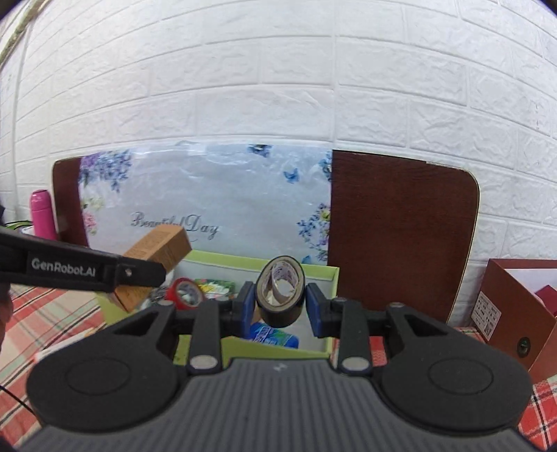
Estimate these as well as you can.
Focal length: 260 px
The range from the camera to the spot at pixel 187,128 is 36 centimetres.
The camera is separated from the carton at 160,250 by 18 centimetres.
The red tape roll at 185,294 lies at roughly 28 centimetres from the camera.
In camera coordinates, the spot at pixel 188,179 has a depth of 35 centimetres.
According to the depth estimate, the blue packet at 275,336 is 25 centimetres from the camera.
